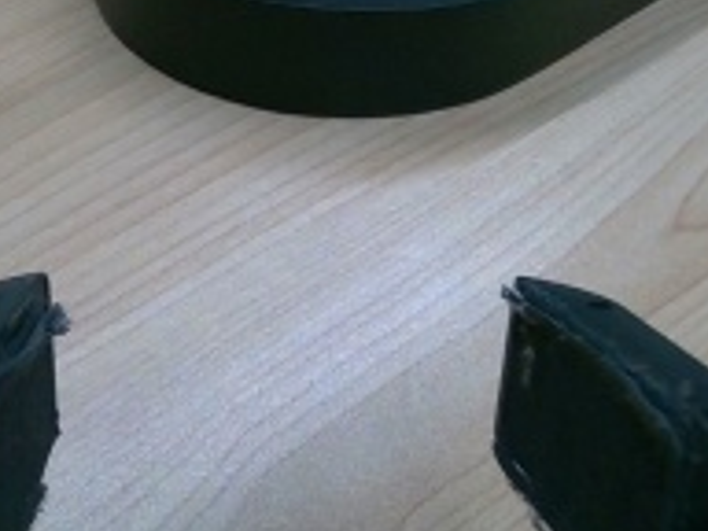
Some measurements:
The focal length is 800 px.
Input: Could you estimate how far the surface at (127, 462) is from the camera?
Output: 0.141 meters.
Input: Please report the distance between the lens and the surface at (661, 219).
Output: 0.194 meters.
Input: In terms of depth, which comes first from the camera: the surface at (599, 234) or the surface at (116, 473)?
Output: The surface at (116, 473).
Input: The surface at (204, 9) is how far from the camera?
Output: 0.190 meters.
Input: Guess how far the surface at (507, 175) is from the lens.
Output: 0.198 meters.
